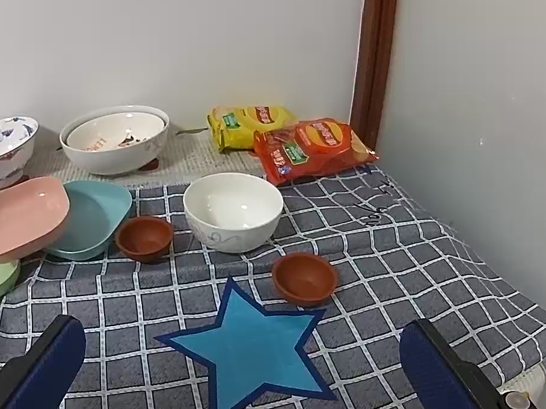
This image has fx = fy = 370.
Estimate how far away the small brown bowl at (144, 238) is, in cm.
46.4
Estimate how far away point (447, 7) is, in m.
0.509
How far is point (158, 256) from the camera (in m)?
0.430
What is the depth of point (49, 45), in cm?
58.1
